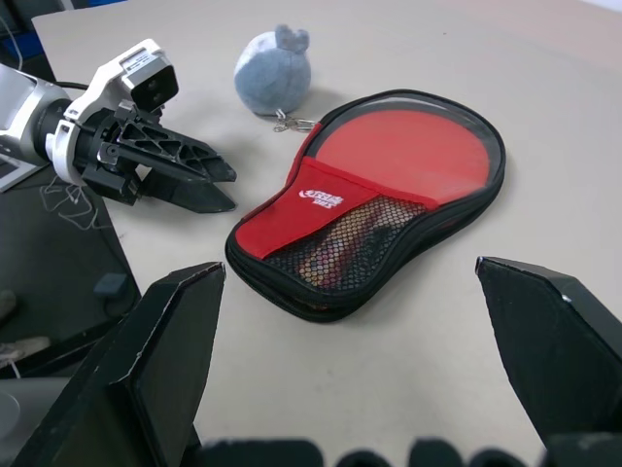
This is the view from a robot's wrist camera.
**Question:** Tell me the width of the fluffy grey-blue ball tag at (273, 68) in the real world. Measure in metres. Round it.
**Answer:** 0.07 metres

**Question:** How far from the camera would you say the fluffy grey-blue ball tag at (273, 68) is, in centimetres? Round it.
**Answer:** 37 centimetres

